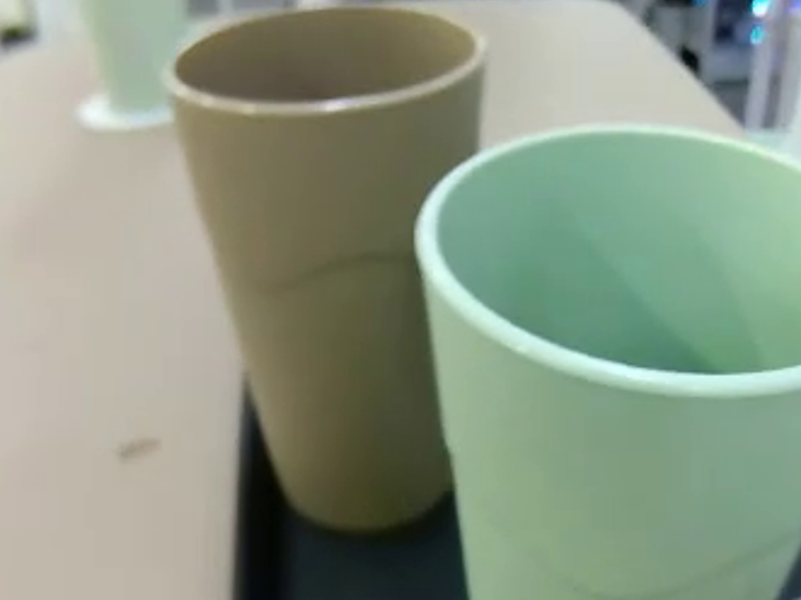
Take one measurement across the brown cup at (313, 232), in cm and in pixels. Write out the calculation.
Real size ≈ 16.4 cm
Endpoints: (292, 502), (332, 8)
Size in the image = √((332 - 292)² + (502 - 8)²) = 496 px
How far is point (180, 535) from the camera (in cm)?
29.6
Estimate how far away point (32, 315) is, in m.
0.399
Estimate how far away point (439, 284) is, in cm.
13.3
